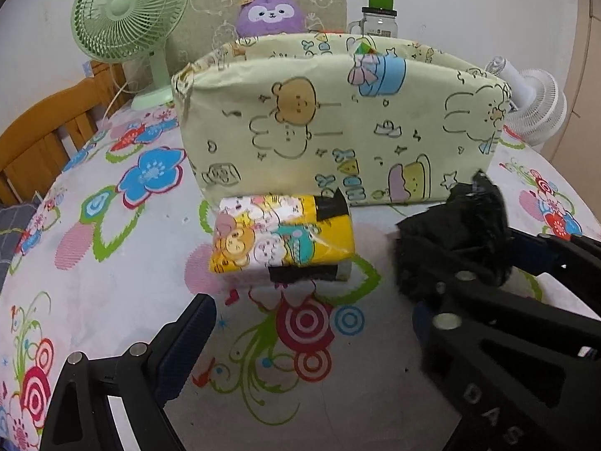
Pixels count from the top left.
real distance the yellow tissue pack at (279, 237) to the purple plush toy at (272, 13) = 0.477 metres
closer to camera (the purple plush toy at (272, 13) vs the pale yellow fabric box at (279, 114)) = the pale yellow fabric box
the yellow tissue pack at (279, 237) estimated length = 0.069 metres
